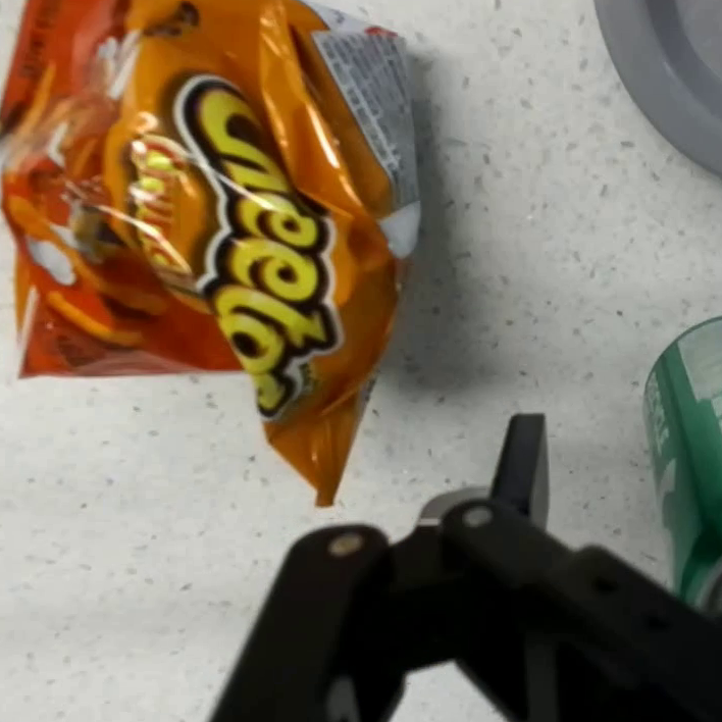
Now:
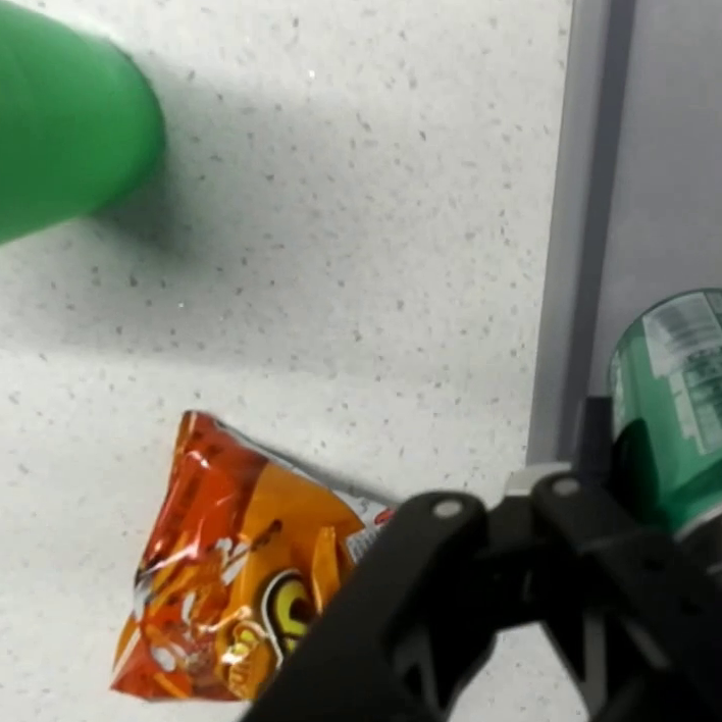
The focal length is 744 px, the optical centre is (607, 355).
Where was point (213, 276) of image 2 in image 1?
out of view
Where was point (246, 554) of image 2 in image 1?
[138, 43]
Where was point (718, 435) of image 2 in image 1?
moved
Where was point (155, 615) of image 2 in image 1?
[16, 176]
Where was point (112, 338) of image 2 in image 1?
out of view
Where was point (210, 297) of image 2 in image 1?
out of view
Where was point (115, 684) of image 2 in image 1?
[25, 364]
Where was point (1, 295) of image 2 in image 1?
out of view
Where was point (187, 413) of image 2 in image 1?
out of view
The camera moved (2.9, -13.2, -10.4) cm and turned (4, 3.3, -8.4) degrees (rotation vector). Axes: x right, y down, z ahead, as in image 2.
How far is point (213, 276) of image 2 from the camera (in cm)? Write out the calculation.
In image 1: out of view, so can't triangulate
Depth ≈ 26.8 cm
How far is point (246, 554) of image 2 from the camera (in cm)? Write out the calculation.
In image 1: (138, 43)
Lens distortion: small
Without the rotation = (138, 43) rotated by (-4, -3.3, 8.4) degrees = (139, 24)
Disparity in y = 24 - 554 = -530 px
Pixels from centre = 24 - 355 = -331 px
Depth = (focal length · move down - pixels from centre · move ahead) / disparity = (744 · (-13.2) - (-331) · (-10.4)) / (-530) = (-9820.8 - 3442.4) / (-530) = -13263.2 / (-530) = 25.0 cm
